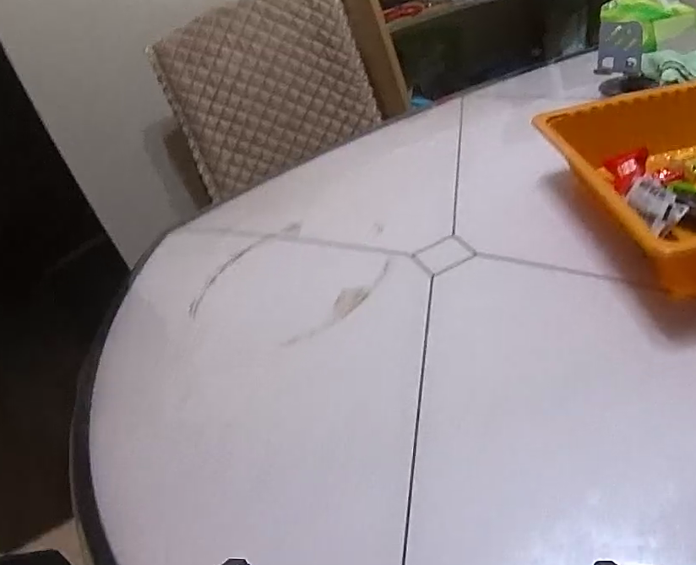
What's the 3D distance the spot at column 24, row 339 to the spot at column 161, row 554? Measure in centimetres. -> 252.9 centimetres
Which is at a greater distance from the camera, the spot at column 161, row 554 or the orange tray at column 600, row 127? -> the orange tray at column 600, row 127
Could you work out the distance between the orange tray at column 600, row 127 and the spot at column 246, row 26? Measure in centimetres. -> 96.6 centimetres
